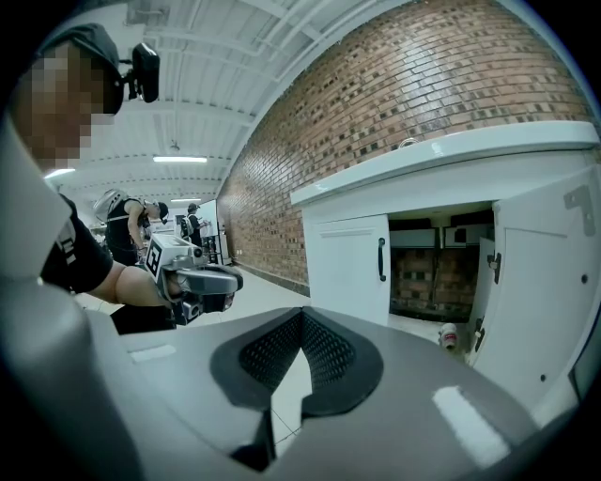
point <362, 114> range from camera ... 28.7 inches
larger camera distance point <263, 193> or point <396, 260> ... point <263, 193>
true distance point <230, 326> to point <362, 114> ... 47.0 inches
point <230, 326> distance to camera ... 2.5 inches
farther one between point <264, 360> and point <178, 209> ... point <178, 209>
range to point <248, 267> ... 110.9 inches
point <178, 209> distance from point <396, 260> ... 272.8 inches
